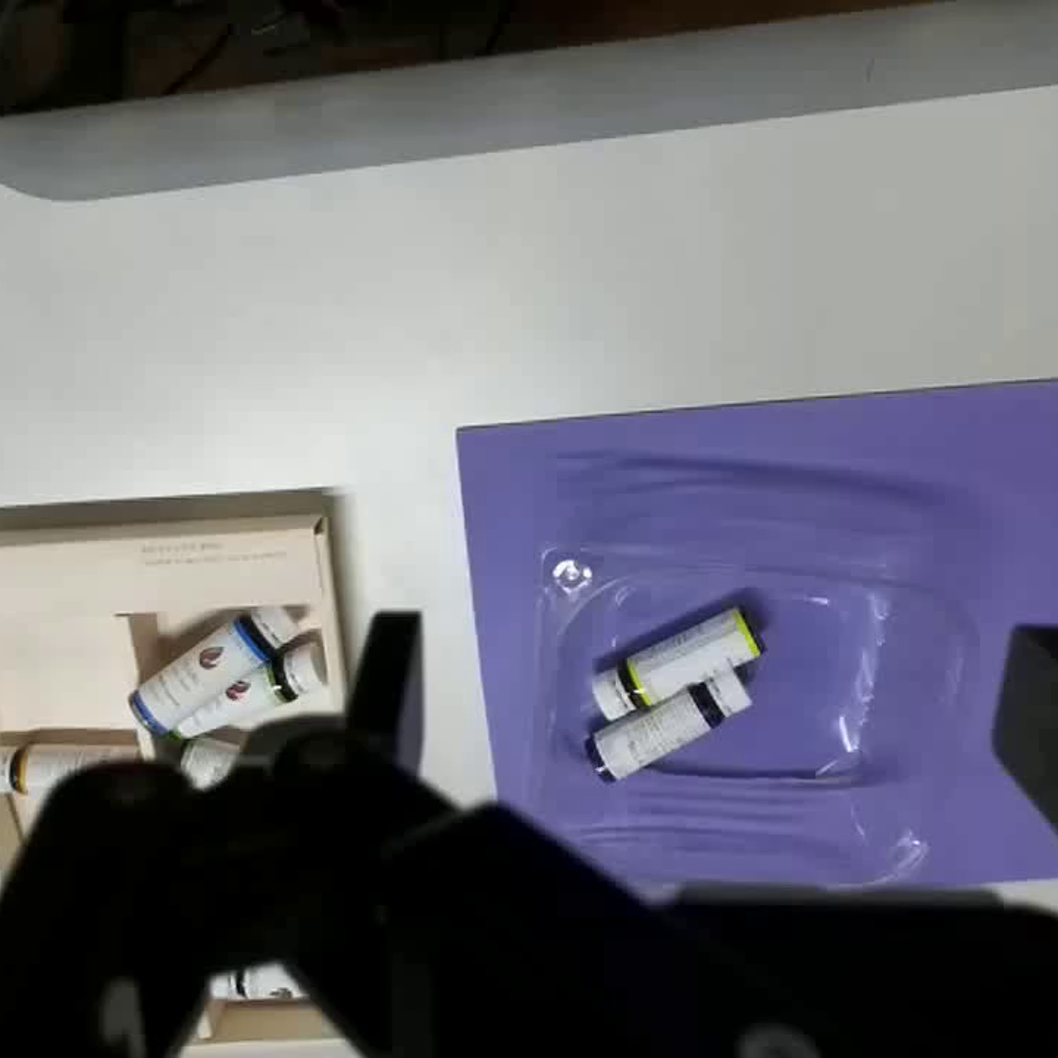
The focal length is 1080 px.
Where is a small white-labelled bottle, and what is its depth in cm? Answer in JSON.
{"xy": [238, 648], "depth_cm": 47.4}
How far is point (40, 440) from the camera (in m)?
0.469
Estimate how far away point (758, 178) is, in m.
0.430
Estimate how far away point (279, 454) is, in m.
0.471
